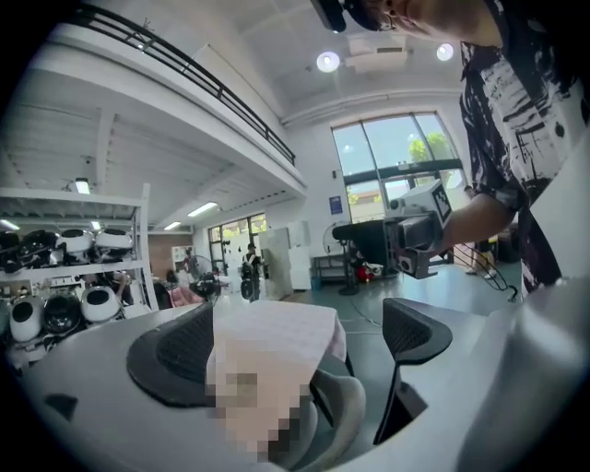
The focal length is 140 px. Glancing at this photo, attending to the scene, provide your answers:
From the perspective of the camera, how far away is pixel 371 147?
3.40 meters

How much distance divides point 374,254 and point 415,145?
4.92m

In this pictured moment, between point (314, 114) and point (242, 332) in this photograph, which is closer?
point (242, 332)

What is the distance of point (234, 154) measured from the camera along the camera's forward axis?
1.62 m

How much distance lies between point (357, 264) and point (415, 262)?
10.855ft

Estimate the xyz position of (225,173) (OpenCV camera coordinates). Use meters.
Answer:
(-1.364, -1.134, 2.289)

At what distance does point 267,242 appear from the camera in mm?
3934

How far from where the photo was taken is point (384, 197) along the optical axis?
334.8 centimetres

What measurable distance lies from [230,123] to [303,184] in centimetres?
259.0

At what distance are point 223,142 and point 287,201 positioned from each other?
2.81m

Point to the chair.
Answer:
(340, 416)

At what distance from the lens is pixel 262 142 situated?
1.98 metres

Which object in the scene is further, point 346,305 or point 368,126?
point 368,126

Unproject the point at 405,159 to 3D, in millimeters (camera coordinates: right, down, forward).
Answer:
(2961, -2127, 3065)

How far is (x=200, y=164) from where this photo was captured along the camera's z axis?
200.4 cm

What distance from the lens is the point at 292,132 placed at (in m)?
4.07

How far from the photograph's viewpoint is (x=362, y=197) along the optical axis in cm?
357.6

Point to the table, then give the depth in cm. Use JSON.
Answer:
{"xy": [277, 333], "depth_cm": 61.3}

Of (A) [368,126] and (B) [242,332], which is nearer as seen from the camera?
(B) [242,332]
